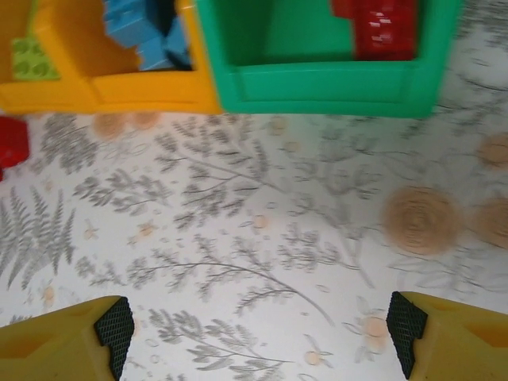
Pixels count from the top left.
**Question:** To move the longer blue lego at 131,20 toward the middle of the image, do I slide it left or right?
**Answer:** right

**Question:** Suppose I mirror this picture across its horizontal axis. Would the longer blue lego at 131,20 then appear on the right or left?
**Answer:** left

